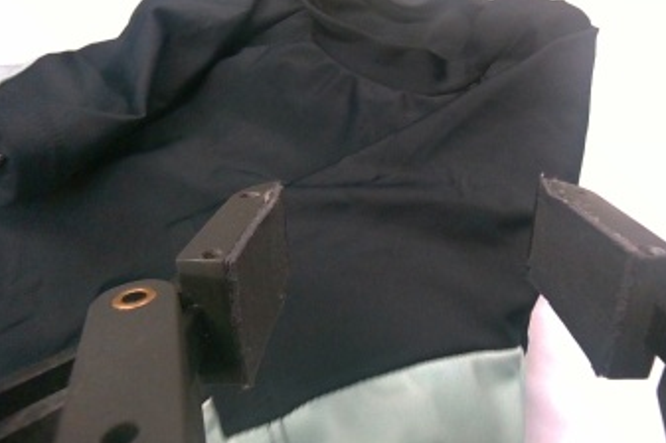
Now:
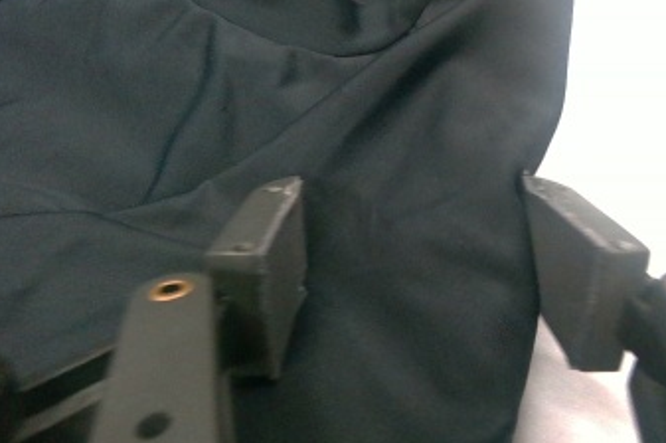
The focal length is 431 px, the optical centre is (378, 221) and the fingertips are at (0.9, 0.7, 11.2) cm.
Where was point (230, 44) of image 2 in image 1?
[366, 91]
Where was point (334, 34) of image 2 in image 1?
[430, 81]
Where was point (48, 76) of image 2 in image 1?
[251, 112]
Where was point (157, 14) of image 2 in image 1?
[320, 74]
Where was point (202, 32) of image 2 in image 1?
[348, 84]
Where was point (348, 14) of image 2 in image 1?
[439, 68]
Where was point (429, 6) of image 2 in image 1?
[495, 63]
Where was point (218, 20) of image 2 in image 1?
[358, 77]
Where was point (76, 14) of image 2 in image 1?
[271, 74]
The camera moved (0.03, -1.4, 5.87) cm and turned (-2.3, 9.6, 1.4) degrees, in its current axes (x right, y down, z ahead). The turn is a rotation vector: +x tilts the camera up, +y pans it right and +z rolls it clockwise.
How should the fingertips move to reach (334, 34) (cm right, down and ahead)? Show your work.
Match in image 1: (430, 81)
Lens distortion: small
With the camera's turn undone = (430, 81) rotated by (2.3, -9.6, -1.4) degrees = (354, 62)
Disparity in y = 62 − 34 = 28 px
Pixels from centre = 62 − 221 = -159 px
Depth = (focal length × move down − pixels from centre × move ahead) ÷ disparity = (431 × (-1.4) − (-159) × 5.87) ÷ 28 = (-603.4 − (-933.33)) ÷ 28 = 329.93 ÷ 28 = 11.8 cm
Right of the camera = (x − centre x) × depth ÷ focal length = (334 − 378) × 11.8 ÷ 431 = -1.2 cm
Down from the camera = (y − centre y) × depth ÷ focal length = (34 − 221) × 11.8 ÷ 431 = -5.1 cm
From the fingertips = (right, down, depth) − fingertips = (-1.2, -5.1, 11.8) − (0.9, 0.7, 11.2) = (-2.1, -5.8, 0.6) cm
Between the fingers? no
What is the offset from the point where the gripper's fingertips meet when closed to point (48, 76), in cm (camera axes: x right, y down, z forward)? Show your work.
Match in image 1: (251, 112)
Lens distortion: small
With the camera's turn undone = (251, 112) rotated by (2.3, -9.6, -1.4) degrees = (162, 90)
Disparity in x = 162 − 48 = 114 px
Pixels from centre = 162 − 378 = -216 px
Depth = (focal length × move right − pixels from centre × move ahead) ÷ disparity = (431 × 0.03 − (-216) × 5.87) ÷ 114 = (12.93 − (-1267.92)) ÷ 114 = 1280.85 ÷ 114 = 11.2 cm
Right of the camera = (x − centre x) × depth ÷ focal length = (48 − 378) × 11.2 ÷ 431 = -8.6 cm
Down from the camera = (y − centre y) × depth ÷ focal length = (76 − 221) × 11.2 ÷ 431 = -3.8 cm
From the fingertips = (right, down, depth) − fingertips = (-8.6, -3.8, 11.2) − (0.9, 0.7, 11.2) = (-9.5, -4.5, 0.0) cm
Between the fingers? no
